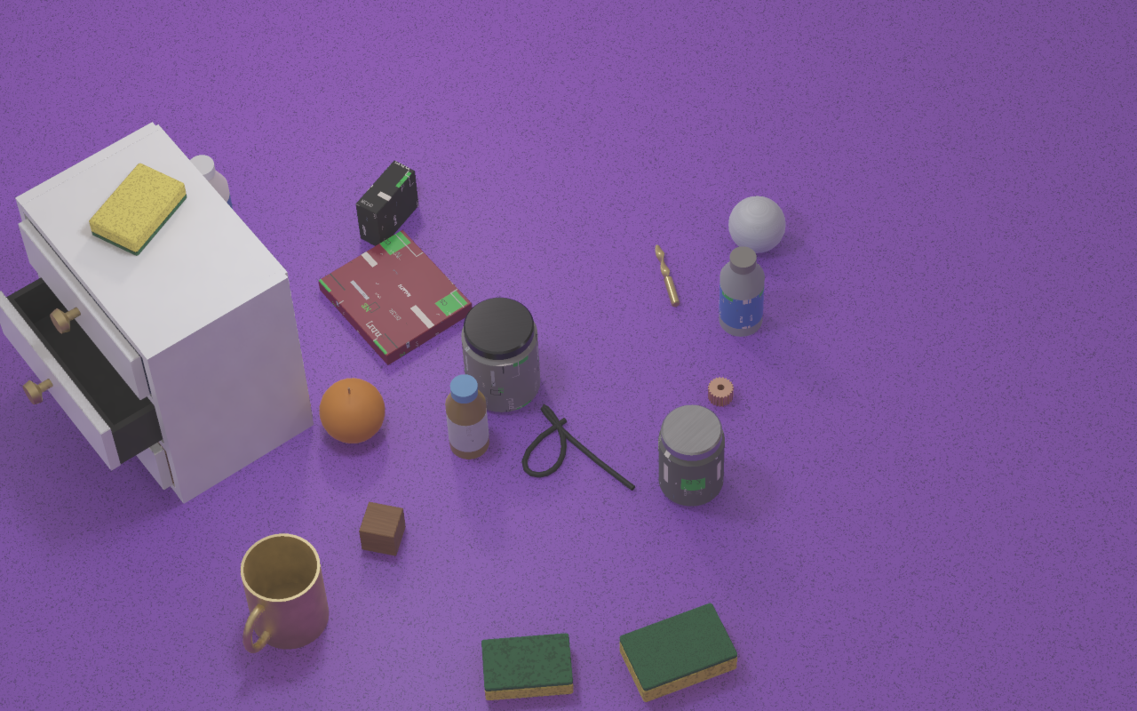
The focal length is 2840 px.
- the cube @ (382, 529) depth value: 3.1 meters
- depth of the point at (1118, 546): 3.1 meters
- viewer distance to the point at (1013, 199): 3.4 meters
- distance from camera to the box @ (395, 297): 3.3 meters
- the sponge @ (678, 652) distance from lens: 3.0 meters
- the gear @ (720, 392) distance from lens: 3.2 meters
